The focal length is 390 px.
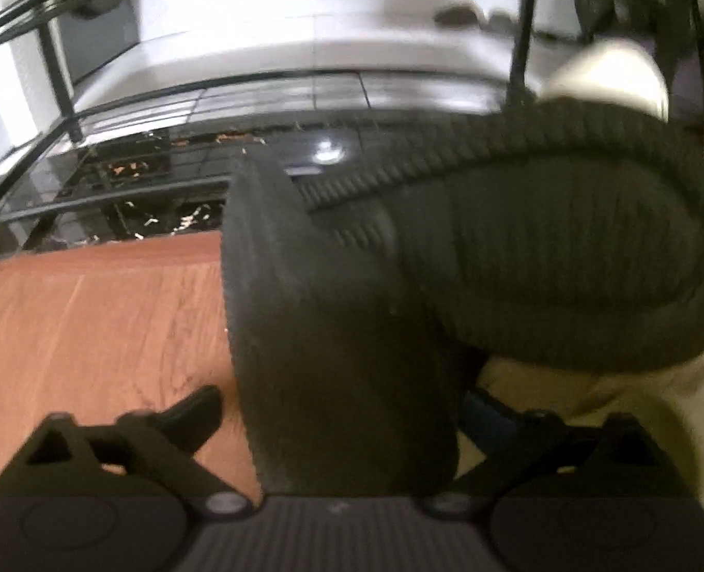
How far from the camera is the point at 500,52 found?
34.92 inches

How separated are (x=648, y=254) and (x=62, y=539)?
0.187 m

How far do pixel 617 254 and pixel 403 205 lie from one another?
10.7cm

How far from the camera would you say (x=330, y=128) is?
477 millimetres

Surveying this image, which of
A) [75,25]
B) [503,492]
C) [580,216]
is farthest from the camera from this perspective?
[75,25]

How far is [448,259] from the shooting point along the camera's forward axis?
179mm

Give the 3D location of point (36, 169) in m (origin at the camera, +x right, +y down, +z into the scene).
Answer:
(-0.516, -0.199, 0.451)

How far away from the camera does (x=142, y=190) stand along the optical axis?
29.6 cm

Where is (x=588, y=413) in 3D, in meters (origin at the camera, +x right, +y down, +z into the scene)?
(0.137, 0.072, 0.181)

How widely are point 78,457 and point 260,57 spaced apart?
0.959 meters

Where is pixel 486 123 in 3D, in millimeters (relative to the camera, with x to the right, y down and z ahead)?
(58, -70, 147)

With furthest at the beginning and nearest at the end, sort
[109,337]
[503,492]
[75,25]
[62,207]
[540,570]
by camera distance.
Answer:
[75,25] → [62,207] → [109,337] → [503,492] → [540,570]

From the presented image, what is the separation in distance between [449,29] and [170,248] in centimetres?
124.6

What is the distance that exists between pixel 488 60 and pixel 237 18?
1046 millimetres

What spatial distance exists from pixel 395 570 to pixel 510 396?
166 millimetres

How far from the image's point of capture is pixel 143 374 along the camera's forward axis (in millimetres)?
233

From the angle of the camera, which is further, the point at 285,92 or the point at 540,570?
the point at 285,92

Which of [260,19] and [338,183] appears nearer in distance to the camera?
[338,183]

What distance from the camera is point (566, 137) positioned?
0.411 ft

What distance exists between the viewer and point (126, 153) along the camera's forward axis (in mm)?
459

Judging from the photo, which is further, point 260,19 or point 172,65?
point 260,19

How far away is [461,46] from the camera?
2.945 feet

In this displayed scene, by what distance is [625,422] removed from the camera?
0.078 meters
